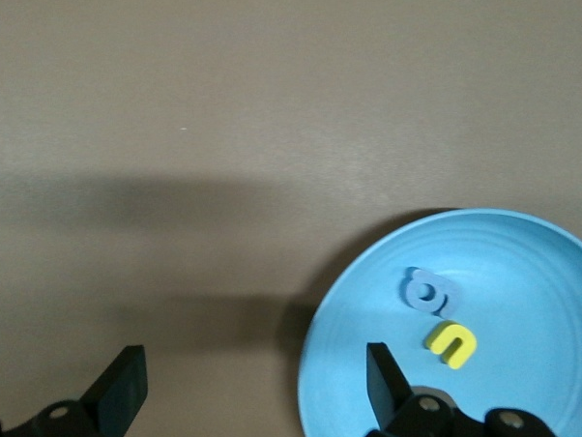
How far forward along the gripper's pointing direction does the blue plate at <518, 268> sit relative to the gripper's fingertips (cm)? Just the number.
5.8
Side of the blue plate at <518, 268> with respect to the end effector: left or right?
right
